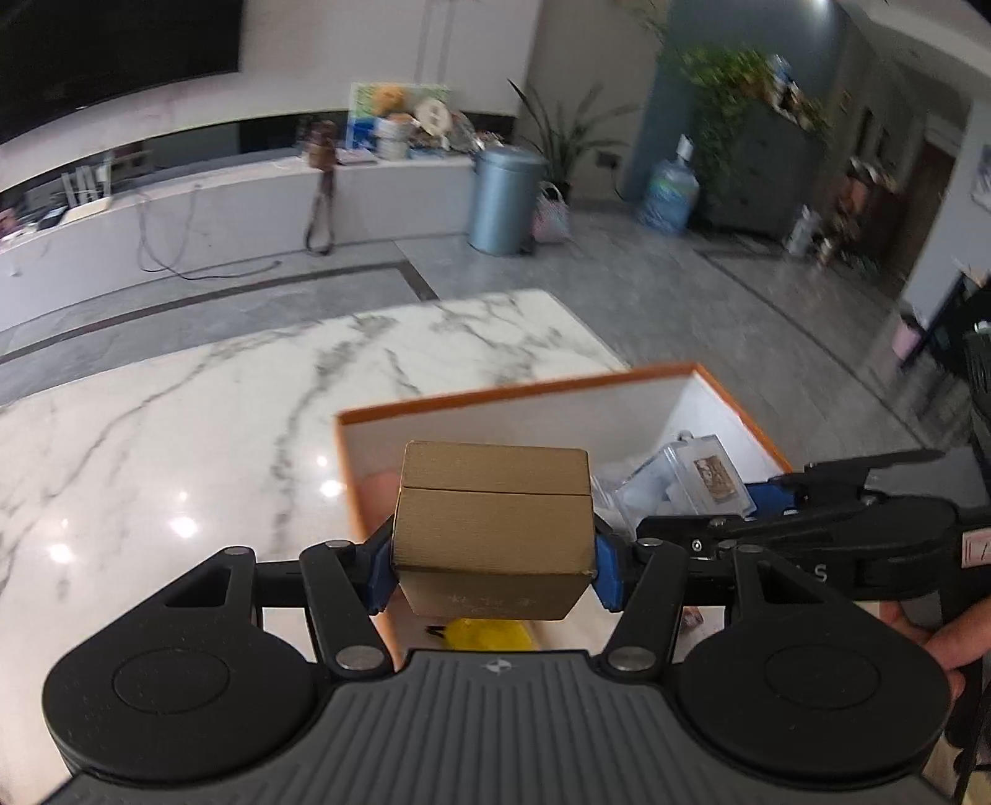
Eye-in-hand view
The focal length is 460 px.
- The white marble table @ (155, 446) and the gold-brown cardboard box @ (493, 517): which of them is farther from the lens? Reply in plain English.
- The white marble table, I'd say.
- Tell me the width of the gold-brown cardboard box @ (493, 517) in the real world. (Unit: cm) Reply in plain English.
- Something like 5.6 cm.
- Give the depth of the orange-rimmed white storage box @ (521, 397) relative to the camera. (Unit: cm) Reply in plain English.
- The camera is 31.2 cm from the orange-rimmed white storage box @ (521, 397).
